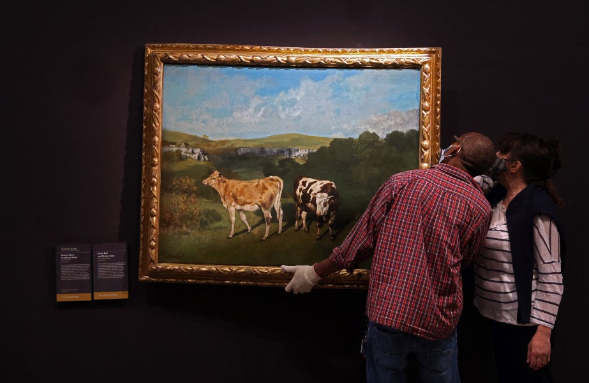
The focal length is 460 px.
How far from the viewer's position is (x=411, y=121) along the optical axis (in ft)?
7.26

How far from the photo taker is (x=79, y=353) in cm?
245

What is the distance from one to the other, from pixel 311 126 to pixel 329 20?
1.83 feet

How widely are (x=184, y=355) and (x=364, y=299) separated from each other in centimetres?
98

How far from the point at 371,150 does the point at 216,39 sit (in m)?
0.97

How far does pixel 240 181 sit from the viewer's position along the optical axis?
227cm

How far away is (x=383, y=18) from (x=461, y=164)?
93cm

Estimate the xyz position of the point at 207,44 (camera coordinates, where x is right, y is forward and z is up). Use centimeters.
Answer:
(-44, 229, 73)

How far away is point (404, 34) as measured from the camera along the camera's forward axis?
7.56ft

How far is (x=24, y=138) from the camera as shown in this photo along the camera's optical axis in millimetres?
2412

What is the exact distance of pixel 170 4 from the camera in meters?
2.36

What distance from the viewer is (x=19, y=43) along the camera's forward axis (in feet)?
7.93

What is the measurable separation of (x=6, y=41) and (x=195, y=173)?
4.10ft

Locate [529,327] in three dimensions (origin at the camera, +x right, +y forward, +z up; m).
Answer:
(0.99, 1.93, -0.57)

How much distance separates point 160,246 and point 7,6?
4.94ft

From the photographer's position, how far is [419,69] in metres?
2.21

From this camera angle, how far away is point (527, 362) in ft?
6.29

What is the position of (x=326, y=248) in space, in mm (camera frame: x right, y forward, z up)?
(156, 2247, -278)
